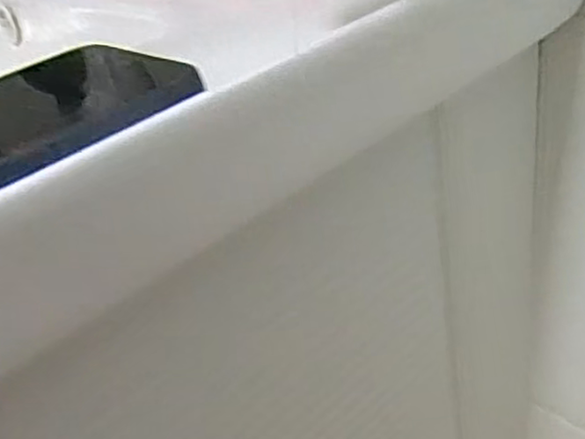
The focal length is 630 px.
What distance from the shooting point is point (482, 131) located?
0.32 meters

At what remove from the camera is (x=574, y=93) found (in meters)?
0.33

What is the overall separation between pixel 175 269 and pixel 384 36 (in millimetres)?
103

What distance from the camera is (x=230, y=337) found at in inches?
9.56

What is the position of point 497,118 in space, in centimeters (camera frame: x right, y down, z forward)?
(10.7, -5.2, 32.3)

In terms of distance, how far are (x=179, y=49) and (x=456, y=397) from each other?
0.26 meters

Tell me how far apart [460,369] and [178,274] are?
9.83 inches

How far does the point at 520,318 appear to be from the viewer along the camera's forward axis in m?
0.42

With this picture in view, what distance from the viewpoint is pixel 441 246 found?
330 millimetres

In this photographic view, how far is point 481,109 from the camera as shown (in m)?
0.31

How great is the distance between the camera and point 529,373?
17.59 inches

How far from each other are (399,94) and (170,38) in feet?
0.52

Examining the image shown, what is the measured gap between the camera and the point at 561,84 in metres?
0.33

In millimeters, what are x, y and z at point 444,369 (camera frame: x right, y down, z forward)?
(95, 93, 376)

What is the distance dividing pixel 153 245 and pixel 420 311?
192mm

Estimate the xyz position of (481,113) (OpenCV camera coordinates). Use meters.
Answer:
(0.094, -0.051, 0.309)

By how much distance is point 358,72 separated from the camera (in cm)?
21.5
